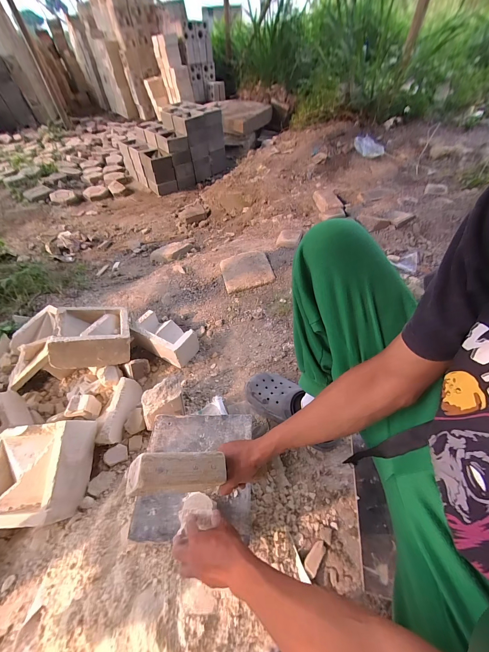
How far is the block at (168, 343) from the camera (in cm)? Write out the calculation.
Edges: (135, 321), (195, 355)
Actual span ≈ 23.3 cm
Span in the image = √((195 − 135)² + (355 − 321)²) = 69 px
Focal length ≈ 250 px
Distance = focal length × actual span ÷ span in the image = 250 × 23.3 ÷ 69 = 84.4 cm
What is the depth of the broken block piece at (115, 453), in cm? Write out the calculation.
Edges: (102, 459), (128, 450)
Actual span ≈ 6.9 cm
Span in the image = √((128 − 102)² + (459 − 450)²) = 28 px
Distance = focal length × actual span ÷ span in the image = 250 × 6.9 ÷ 28 = 61.6 cm
